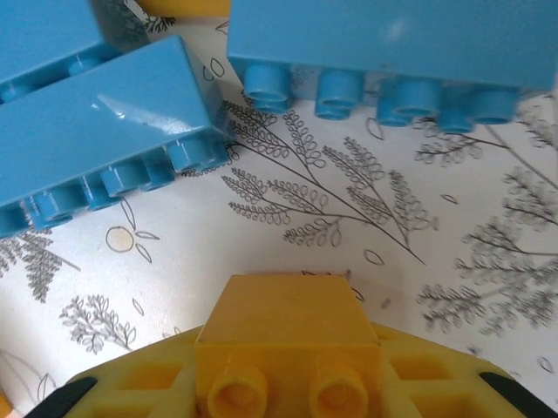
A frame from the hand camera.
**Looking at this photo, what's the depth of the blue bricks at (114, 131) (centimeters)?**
6.7

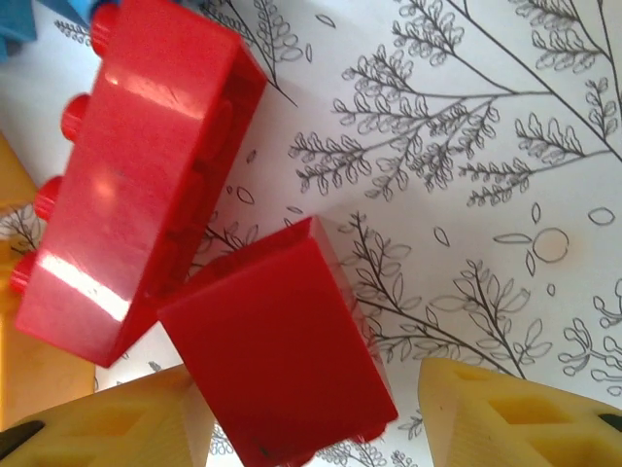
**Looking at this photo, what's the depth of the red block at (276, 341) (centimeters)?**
6.9

